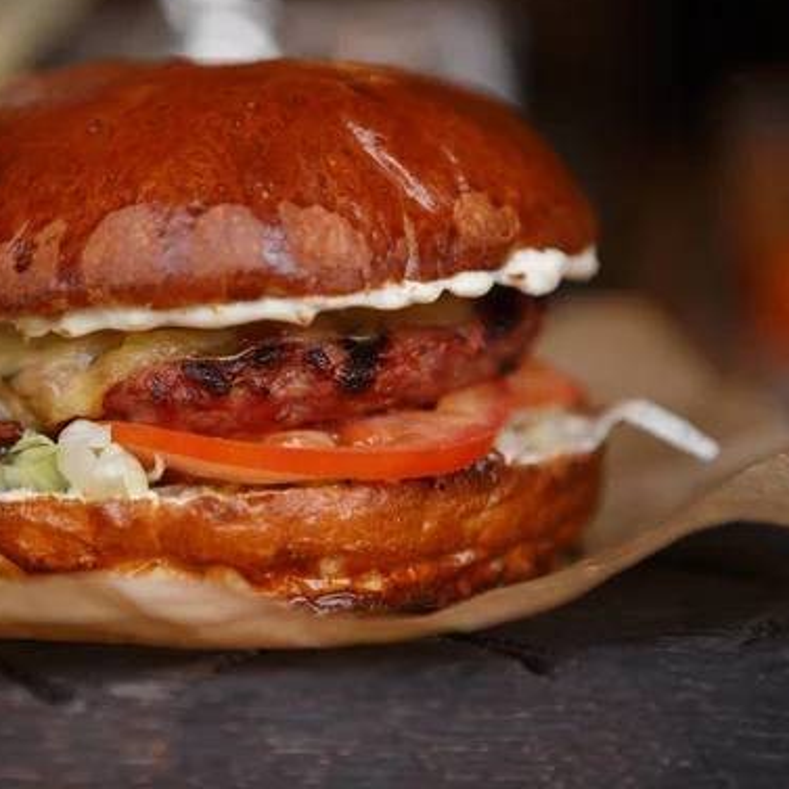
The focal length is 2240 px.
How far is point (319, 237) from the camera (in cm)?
30.5
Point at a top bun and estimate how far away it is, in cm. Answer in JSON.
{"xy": [199, 191], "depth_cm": 30.6}
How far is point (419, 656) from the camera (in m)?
0.292
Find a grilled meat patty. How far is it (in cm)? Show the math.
Location: (329, 375)
Endpoints: (103, 417), (534, 337)
Size in pixels = √((534 - 103)² + (417 - 337)²) = 438 px
Physical size ≈ 6.2 cm
Distance = focal length · physical size / size in pixels = 2240 · 6.2 / 438 = 31.7 cm
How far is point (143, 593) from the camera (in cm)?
28.8
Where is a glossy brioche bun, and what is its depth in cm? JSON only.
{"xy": [241, 532], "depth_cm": 30.9}
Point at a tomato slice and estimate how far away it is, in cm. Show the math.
Location: (348, 459)
Endpoints: (118, 442), (494, 434)
Size in pixels = √((494 - 118)² + (442 - 434)²) = 376 px
Physical size ≈ 5.3 cm
Distance = focal length · physical size / size in pixels = 2240 · 5.3 / 376 = 31.6 cm
